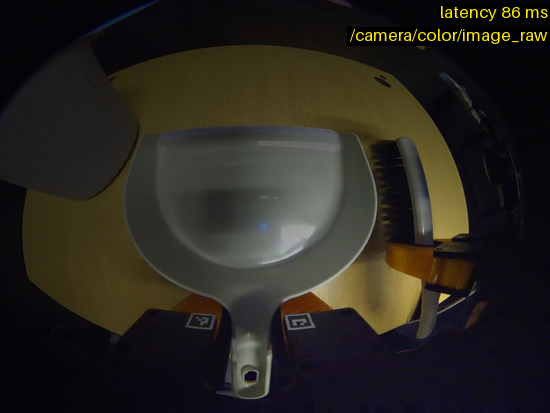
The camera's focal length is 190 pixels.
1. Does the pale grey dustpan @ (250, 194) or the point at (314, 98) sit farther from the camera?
the point at (314, 98)
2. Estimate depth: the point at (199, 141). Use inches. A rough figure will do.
5 inches
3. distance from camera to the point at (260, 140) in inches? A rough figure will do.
6 inches
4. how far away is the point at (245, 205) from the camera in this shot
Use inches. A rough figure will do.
6 inches
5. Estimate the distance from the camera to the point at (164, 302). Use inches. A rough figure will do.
5 inches
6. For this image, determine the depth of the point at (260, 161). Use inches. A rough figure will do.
6 inches
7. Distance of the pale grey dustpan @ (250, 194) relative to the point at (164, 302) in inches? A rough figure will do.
5 inches
